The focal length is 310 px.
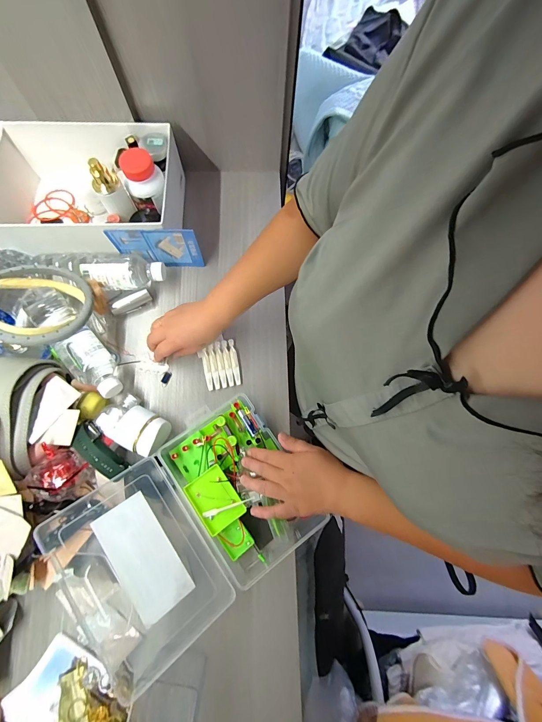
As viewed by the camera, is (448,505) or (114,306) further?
(114,306)

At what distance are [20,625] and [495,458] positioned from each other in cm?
62.5

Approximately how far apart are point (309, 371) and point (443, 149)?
7.79 inches

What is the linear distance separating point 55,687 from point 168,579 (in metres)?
0.203

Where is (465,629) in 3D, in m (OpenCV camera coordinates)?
(0.504, 0.694, 0.797)

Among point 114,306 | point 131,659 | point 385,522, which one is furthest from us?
point 114,306

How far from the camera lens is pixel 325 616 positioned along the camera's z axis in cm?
78.8

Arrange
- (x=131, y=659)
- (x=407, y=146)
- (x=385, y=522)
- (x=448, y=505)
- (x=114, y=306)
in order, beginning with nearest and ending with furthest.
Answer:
(x=407, y=146), (x=448, y=505), (x=385, y=522), (x=131, y=659), (x=114, y=306)

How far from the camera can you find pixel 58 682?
410mm

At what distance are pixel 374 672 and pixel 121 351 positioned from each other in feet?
3.121

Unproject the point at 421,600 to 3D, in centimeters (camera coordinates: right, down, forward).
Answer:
(56.5, 89.8, 115.7)

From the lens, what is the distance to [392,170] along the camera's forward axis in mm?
203

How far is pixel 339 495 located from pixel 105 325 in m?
0.476

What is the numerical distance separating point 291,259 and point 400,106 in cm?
22.2

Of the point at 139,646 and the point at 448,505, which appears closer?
the point at 448,505

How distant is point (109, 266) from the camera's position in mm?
518

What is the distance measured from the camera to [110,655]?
429mm

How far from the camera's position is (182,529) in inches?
18.68

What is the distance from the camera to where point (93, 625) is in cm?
43.5

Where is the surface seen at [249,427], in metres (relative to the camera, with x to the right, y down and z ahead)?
(-0.034, 0.105, 0.489)

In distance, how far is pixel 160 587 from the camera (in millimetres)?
407

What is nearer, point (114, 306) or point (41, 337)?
point (41, 337)

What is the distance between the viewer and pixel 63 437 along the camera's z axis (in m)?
0.439
